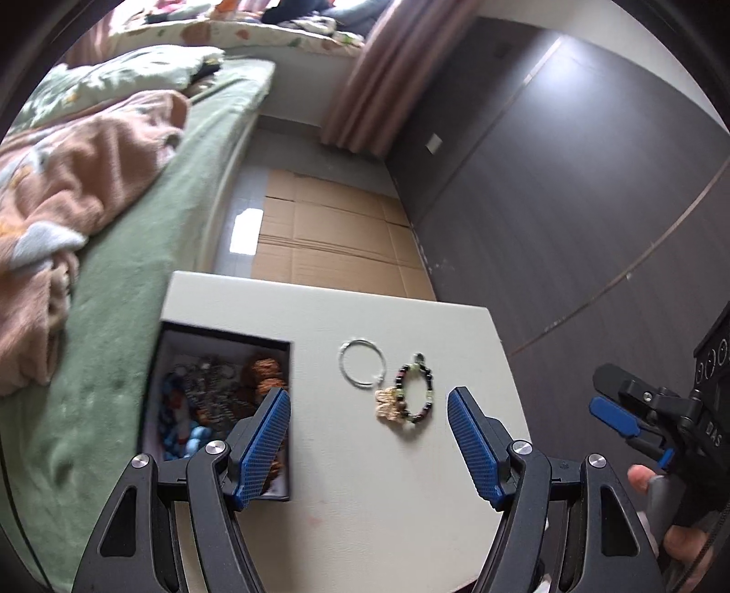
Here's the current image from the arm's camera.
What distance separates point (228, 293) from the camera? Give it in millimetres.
262

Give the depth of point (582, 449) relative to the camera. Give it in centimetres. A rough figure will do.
48

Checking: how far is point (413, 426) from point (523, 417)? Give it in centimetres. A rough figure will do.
19

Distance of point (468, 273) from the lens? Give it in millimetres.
943

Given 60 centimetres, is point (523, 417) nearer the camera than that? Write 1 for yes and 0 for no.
1

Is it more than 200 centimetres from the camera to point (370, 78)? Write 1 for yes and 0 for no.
0

